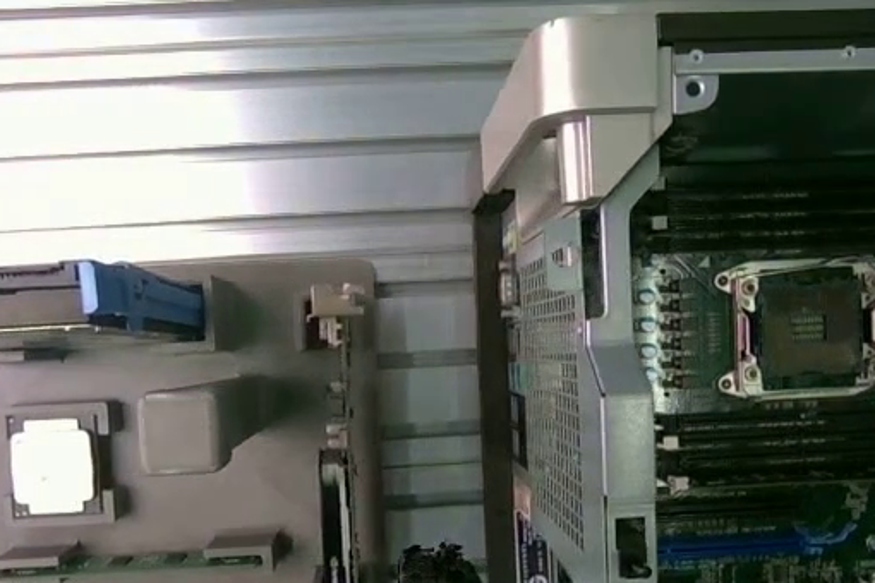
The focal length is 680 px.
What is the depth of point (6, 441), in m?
0.365
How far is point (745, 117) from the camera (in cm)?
26.7
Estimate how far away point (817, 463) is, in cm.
36.6
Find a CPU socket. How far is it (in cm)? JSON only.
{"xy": [808, 316], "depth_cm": 36.3}
